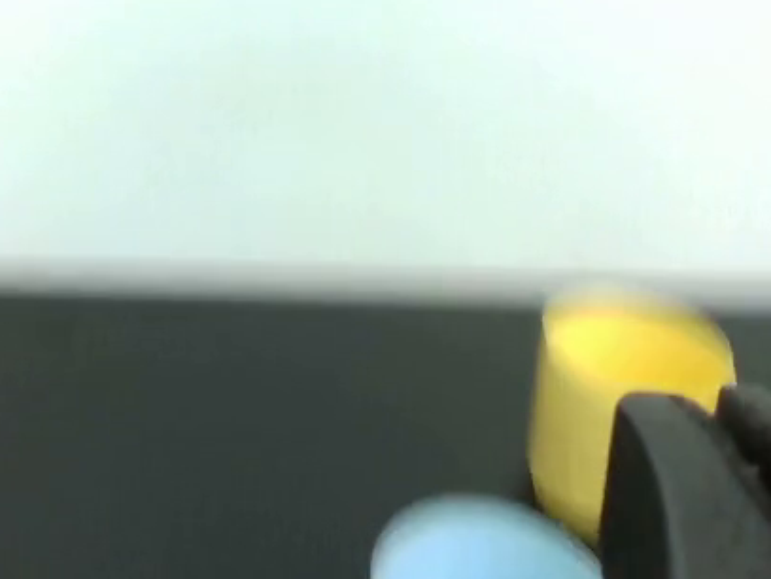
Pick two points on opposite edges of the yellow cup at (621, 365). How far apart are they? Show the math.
Actual size ≈ 9.9 cm
Edge pixels: (529, 468), (676, 305)
Size in pixels = √((676 − 529)² + (468 − 305)²) = 219 px
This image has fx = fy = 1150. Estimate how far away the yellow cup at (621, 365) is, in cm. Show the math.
Distance = focal length × actual size / size in pixels = 1150 × 9.9 / 219 = 52.0 cm
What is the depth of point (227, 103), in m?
0.63
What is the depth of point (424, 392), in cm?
58.9
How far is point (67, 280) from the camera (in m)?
0.65
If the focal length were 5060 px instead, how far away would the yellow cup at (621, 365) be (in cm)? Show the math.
Distance = focal length × actual size / size in pixels = 5060 × 9.9 / 219 = 228.7 cm
